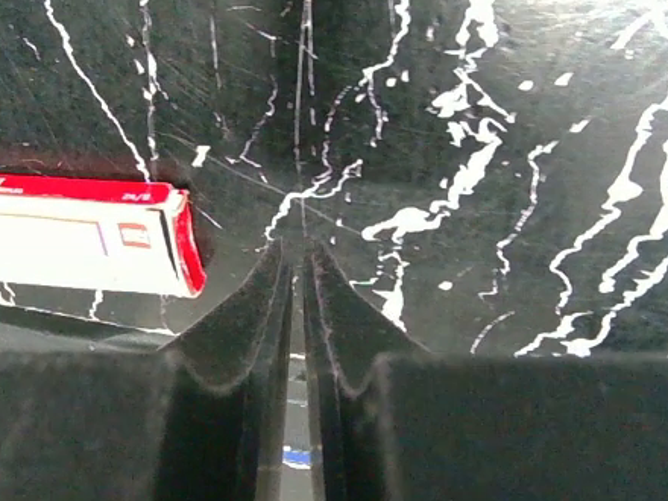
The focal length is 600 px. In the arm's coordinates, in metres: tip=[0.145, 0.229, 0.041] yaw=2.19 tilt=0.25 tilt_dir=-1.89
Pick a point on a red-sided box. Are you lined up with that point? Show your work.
Red-sided box: at (53, 231)
Where the gripper would land: (312, 187)
Offset right in the image ~ -0.077 m
Offset up in the image ~ -0.017 m
Image right, in the arm's axes = (cos(yaw), sin(yaw)) = (cos(2.19), sin(2.19)) = (-0.580, 0.814)
Image up, in the arm's axes = (-sin(yaw), cos(yaw)) = (-0.814, -0.580)
Move = offset right * image right + offset up * image up = -0.077 * (-0.580, 0.814) + (-0.017) * (-0.814, -0.580) = (0.058, -0.053) m
Target = tip + move = (0.145, 0.229) + (0.058, -0.053) = (0.203, 0.176) m
Length of the move = sqrt(0.058**2 + (-0.053)**2) = 0.079 m
Lined up (within 0.02 m)? 0.079 >= 0.02, so no
